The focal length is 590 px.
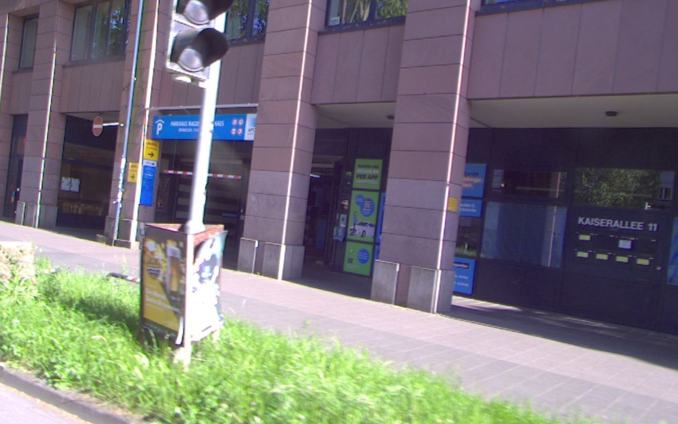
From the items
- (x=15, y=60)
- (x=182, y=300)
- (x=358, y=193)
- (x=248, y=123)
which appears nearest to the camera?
(x=182, y=300)

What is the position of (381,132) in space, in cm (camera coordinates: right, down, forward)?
(108, -192, 1497)

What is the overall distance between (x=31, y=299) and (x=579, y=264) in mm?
9762

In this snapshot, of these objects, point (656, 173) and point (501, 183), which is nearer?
point (656, 173)

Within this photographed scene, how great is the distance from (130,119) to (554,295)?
39.0ft

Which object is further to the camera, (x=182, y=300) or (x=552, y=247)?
(x=552, y=247)

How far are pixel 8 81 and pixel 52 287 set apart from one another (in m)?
18.9

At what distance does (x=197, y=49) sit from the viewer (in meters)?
4.71

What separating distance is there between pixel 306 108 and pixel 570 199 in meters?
5.84

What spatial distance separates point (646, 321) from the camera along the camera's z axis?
10854mm

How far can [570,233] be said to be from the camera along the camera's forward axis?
38.9 ft

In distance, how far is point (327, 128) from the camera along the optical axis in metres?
15.9

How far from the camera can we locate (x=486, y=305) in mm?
12339

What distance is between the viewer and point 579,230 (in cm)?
1176

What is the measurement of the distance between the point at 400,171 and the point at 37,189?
1405cm

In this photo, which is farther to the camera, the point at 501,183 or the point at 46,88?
the point at 46,88

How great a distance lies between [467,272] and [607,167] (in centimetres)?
363

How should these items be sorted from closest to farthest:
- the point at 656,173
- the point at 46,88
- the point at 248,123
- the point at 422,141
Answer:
1. the point at 422,141
2. the point at 656,173
3. the point at 248,123
4. the point at 46,88

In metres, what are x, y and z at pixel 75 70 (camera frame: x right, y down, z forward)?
(-8.57, -4.41, 19.52)

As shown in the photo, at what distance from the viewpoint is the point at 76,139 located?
20714 mm

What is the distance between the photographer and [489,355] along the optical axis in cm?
730

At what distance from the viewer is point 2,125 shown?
72.7 ft

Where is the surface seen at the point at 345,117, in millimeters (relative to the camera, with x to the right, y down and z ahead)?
(177, -2136, 14047)
